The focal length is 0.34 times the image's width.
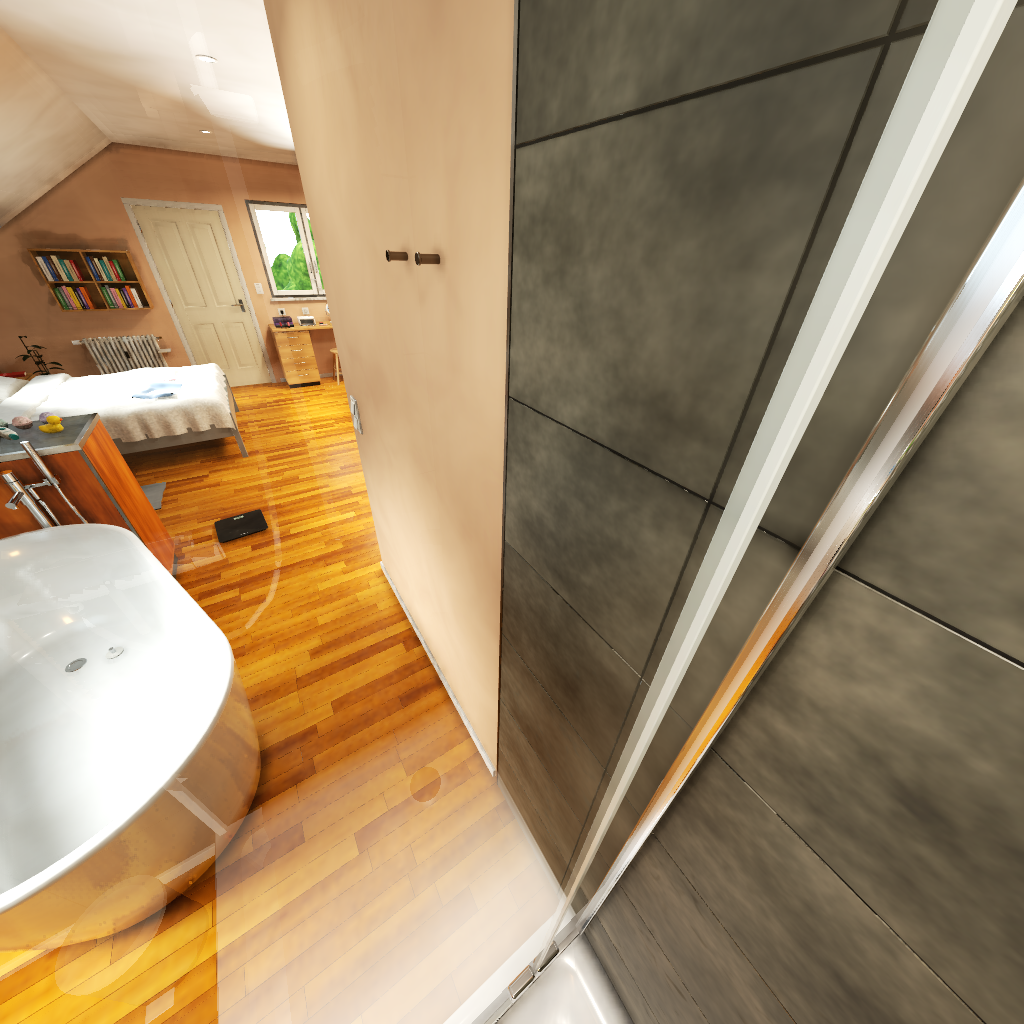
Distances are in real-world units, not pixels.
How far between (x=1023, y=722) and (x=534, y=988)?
140.5 cm

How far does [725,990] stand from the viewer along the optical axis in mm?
598

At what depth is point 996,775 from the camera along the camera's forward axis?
25.9 centimetres

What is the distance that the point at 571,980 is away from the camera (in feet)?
3.395

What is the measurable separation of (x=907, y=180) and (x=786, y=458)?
77mm

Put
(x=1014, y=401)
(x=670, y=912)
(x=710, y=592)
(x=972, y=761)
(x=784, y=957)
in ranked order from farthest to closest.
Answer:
1. (x=670, y=912)
2. (x=784, y=957)
3. (x=972, y=761)
4. (x=1014, y=401)
5. (x=710, y=592)

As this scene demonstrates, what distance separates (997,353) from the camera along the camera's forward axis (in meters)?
0.209

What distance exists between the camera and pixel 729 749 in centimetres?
45.0

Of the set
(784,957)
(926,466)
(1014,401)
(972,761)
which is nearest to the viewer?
(1014,401)

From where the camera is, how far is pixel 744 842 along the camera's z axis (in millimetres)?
473

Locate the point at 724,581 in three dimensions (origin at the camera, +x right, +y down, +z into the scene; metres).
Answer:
(0.096, 0.031, 0.173)

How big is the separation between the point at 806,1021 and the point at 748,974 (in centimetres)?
7.8

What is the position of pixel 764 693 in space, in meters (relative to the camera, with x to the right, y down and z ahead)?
(0.257, 0.185, 0.389)

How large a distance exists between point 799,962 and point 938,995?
0.560 feet

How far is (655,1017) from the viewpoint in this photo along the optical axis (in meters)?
0.858

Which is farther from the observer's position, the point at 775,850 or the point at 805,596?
the point at 775,850

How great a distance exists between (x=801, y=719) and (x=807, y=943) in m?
0.309

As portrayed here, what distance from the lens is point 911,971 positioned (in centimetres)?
34.5

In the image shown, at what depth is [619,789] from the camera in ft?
1.004

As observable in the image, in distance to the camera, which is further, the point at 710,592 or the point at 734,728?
the point at 734,728

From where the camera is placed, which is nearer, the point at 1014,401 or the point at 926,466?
the point at 1014,401

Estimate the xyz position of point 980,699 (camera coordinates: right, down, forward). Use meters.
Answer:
(0.312, 0.125, 0.254)

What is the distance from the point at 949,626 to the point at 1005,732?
0.072 metres
